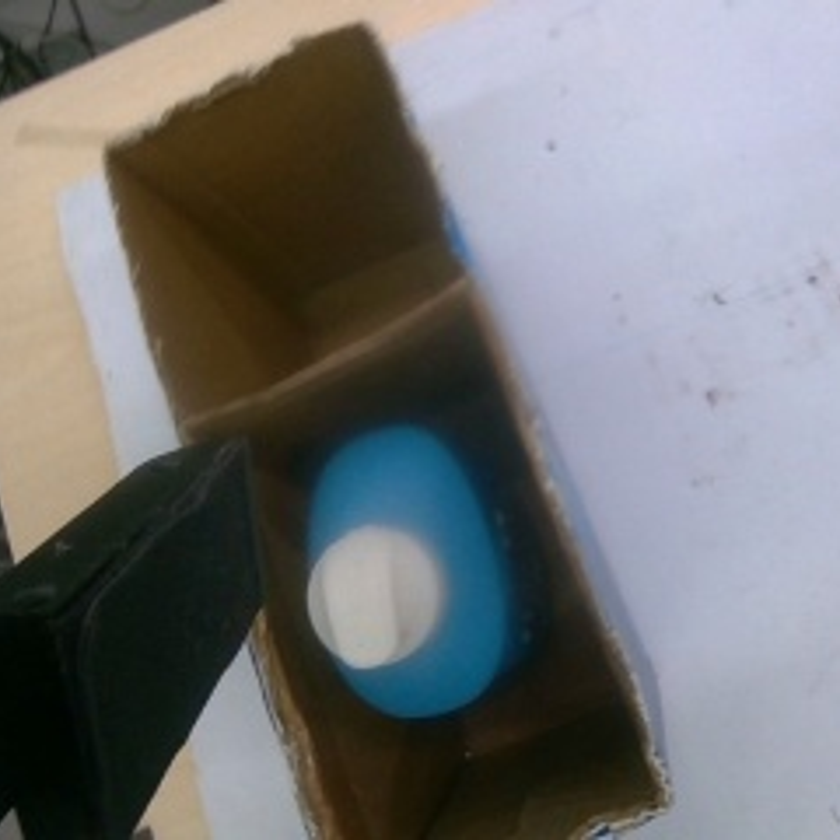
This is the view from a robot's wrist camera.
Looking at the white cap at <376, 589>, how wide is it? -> approx. 3.1 centimeters
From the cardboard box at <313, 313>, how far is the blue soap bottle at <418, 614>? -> approx. 25.5 centimeters
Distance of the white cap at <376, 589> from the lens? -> approx. 17.3 centimeters
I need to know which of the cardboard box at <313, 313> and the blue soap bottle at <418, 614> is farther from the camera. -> the cardboard box
